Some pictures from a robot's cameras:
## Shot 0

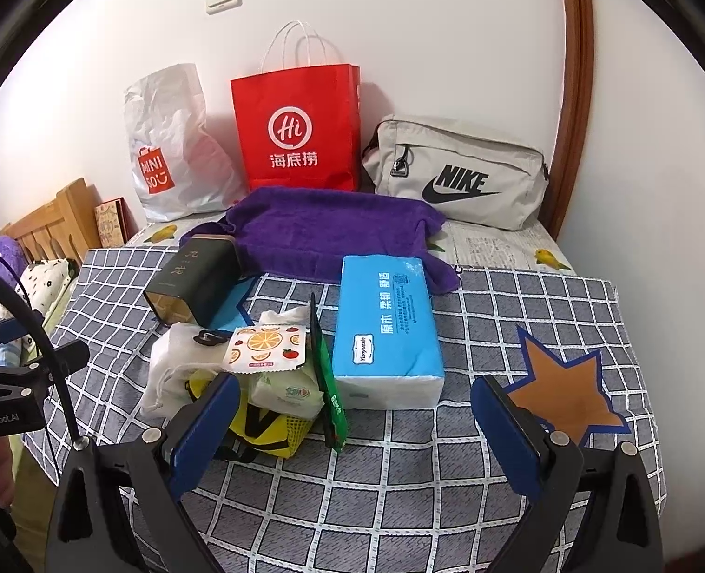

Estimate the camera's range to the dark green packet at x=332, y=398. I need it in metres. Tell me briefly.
Close to 0.197 m.
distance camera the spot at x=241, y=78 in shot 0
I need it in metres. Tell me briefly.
The spot at x=241, y=78 in shot 0 sits about 0.400 m away.
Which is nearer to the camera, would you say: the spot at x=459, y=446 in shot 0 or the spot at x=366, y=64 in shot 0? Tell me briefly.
The spot at x=459, y=446 in shot 0, by the look of it.
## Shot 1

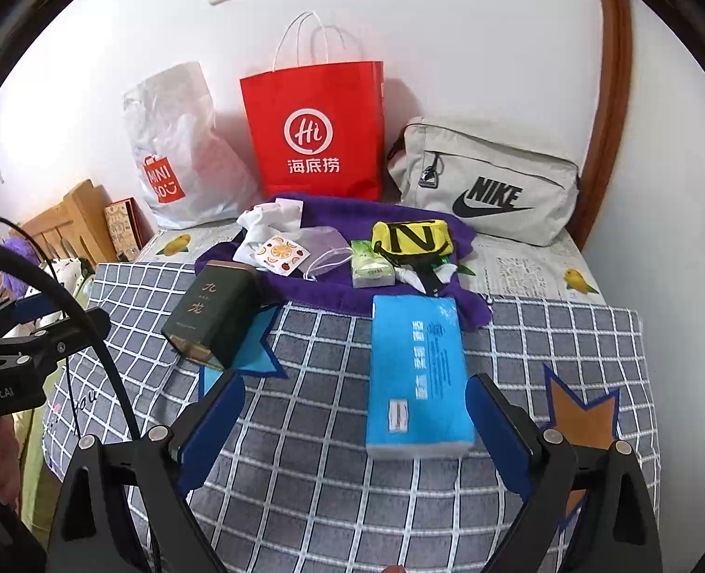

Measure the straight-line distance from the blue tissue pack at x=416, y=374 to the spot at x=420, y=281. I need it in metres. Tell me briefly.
I get 0.153 m.
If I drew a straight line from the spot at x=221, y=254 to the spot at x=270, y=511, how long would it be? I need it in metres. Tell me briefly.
It's about 0.340 m.
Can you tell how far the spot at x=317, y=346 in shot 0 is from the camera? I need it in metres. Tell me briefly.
0.228 m.
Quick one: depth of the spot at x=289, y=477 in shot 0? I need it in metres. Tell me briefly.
0.190 m or so.
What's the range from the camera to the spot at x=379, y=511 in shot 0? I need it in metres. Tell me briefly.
I'd say 0.162 m.
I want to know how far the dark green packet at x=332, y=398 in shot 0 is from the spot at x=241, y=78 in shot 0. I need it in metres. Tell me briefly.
I'd say 0.547 m.
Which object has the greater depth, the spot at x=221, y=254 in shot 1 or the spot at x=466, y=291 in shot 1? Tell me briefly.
I'd go with the spot at x=221, y=254 in shot 1.
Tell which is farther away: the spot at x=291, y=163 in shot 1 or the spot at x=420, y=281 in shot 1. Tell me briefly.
Probably the spot at x=291, y=163 in shot 1.
